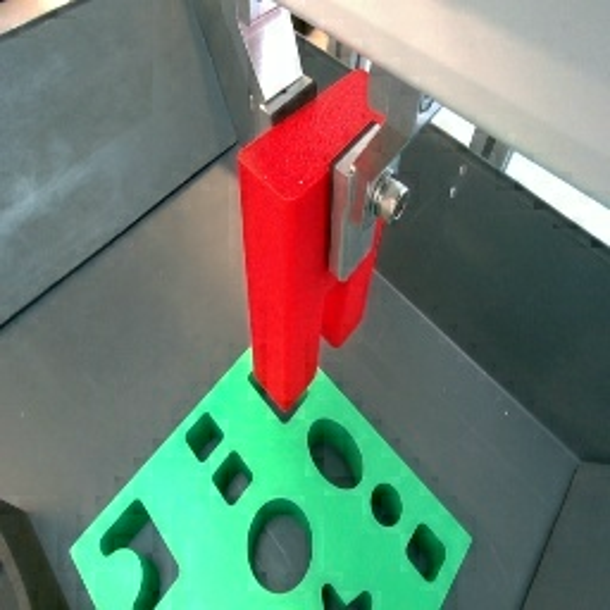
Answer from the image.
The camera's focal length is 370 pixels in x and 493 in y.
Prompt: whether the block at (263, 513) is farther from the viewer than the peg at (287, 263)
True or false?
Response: True.

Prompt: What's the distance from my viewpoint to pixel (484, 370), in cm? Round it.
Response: Around 42 cm.

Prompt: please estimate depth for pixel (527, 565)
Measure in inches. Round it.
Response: About 13 in from the camera.

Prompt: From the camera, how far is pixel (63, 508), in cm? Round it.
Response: Roughly 35 cm.

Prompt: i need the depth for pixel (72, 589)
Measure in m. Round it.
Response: Depth: 0.33 m.

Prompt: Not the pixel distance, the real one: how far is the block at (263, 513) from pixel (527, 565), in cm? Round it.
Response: Best guess: 25 cm.

